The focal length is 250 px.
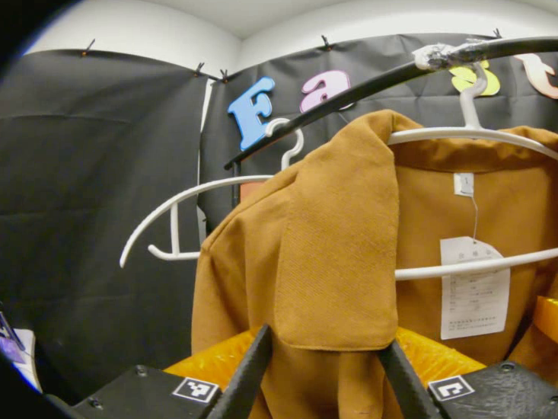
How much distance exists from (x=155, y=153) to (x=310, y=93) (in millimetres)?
633

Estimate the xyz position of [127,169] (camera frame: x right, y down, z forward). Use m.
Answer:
(-0.568, -0.171, 0.764)

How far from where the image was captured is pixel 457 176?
12.3 cm

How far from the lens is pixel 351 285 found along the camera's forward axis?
9.3cm

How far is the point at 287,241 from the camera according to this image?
0.369ft

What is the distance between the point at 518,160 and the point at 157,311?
40.19 inches

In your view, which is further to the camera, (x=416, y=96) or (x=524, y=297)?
(x=416, y=96)

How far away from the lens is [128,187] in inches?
30.03

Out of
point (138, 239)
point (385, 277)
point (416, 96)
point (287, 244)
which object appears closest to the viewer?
point (385, 277)

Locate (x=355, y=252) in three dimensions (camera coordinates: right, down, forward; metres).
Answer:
(0.032, 0.021, 0.097)

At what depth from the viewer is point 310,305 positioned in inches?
3.79

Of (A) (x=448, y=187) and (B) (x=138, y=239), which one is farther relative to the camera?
(B) (x=138, y=239)

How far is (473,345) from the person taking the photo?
10.3 cm

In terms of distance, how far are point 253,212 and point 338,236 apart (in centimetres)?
4.7

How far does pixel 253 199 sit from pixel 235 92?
1046 millimetres

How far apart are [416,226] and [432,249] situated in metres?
0.02

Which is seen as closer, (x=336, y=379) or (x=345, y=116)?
(x=336, y=379)

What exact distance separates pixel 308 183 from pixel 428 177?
0.254 feet

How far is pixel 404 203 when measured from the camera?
0.13m

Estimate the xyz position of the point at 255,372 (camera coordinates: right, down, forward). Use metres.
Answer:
(-0.016, 0.085, 0.090)

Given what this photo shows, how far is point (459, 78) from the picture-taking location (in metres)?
0.52

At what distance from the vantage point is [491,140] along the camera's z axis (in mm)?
108

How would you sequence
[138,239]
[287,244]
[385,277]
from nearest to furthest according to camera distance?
[385,277], [287,244], [138,239]
